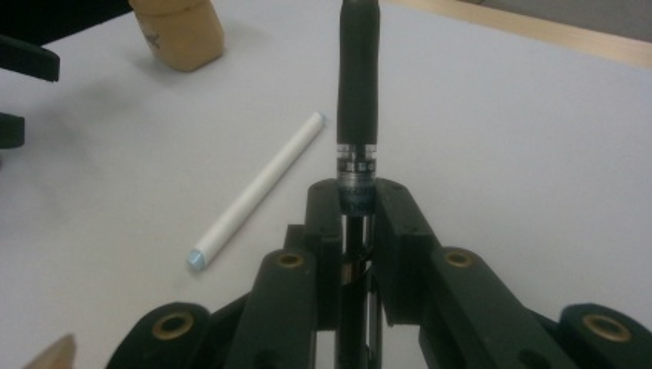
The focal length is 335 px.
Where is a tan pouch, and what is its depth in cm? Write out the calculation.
Pixel: (180, 25)
Edge pixels: (145, 35), (223, 35)
Size in pixels = 223 - 145 = 78 px
Actual size: about 7.3 cm
Depth = focal length * actual size / size in pixels = 335 * 7.3 / 78 = 31.4 cm
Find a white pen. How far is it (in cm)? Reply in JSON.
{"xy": [256, 188], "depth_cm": 21.8}
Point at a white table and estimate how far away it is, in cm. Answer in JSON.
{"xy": [524, 154], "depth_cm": 22.6}
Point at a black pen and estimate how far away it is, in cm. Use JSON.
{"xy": [357, 84], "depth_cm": 8.0}
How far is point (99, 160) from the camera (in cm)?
25.9
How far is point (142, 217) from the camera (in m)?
0.220
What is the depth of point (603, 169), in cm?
21.2
